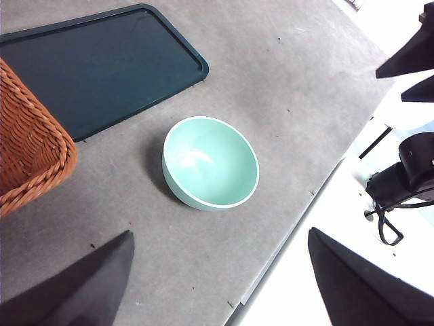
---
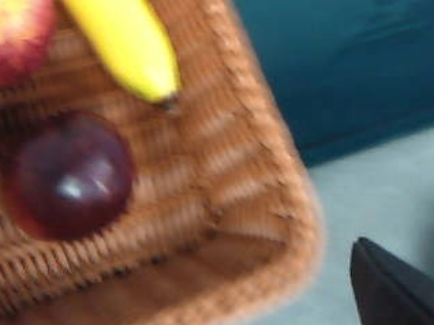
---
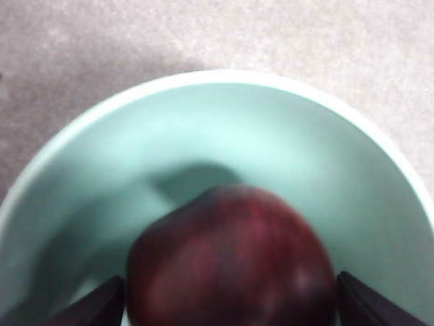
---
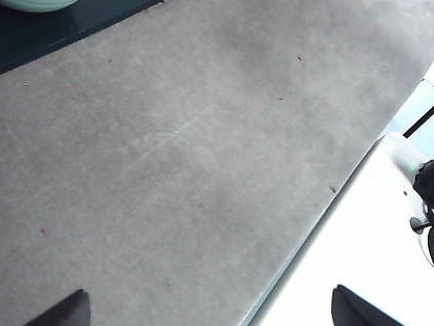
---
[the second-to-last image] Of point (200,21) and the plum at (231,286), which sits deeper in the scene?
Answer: Point (200,21)
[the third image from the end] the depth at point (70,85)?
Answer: 33.1 centimetres
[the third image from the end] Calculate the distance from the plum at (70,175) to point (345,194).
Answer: 17.8 centimetres
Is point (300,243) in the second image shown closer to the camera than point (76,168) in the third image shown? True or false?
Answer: False
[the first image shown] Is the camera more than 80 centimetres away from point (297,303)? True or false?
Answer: False
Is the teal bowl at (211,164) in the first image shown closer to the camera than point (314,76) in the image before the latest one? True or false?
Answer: False
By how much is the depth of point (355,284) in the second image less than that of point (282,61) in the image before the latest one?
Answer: 4.6 centimetres
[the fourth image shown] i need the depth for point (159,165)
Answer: 37.9 centimetres
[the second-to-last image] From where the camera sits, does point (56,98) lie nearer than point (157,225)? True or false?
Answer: False
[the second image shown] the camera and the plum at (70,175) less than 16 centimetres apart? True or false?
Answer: False
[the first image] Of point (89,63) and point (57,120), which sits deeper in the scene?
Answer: Point (89,63)
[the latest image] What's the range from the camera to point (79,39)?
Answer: 39.7 centimetres
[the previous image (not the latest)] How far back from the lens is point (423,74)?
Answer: 17.6 centimetres
